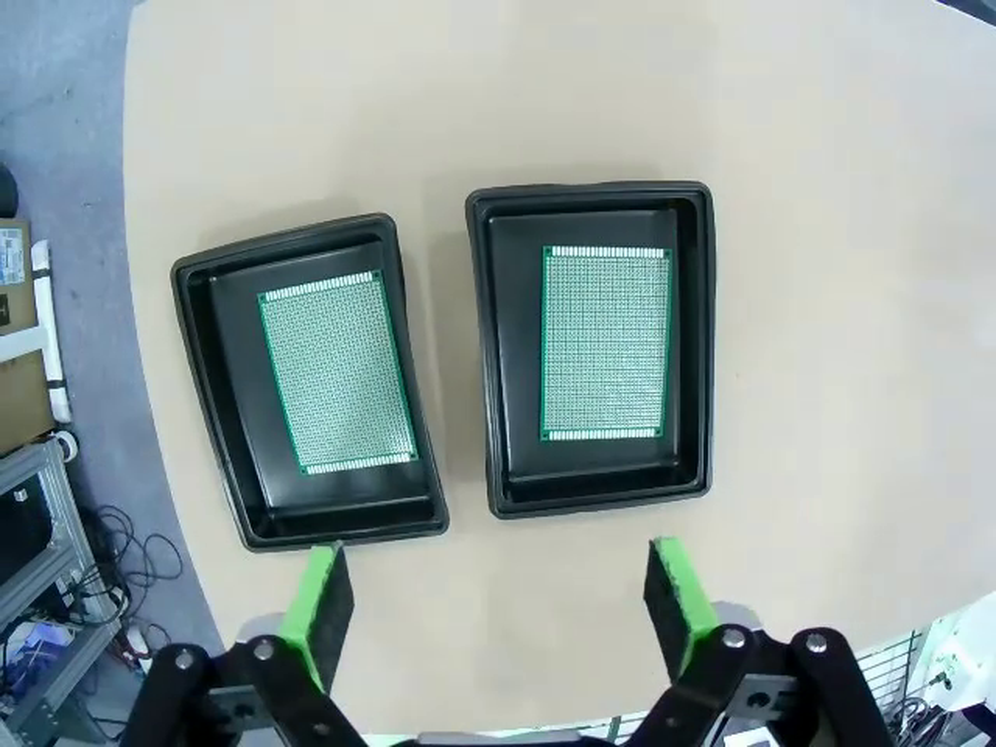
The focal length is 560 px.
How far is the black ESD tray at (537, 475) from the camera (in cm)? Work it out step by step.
Physical size ≈ 13.3 cm
Opposite edges: (483, 354), (711, 336)
Size in the image = √((711 - 483)² + (354 - 336)²) = 229 px
Distance from the camera = focal length · physical size / size in the image = 560 · 13.3 / 229 = 32.5 cm
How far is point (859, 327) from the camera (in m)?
0.344
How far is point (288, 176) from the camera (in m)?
0.305
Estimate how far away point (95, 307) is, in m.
1.152
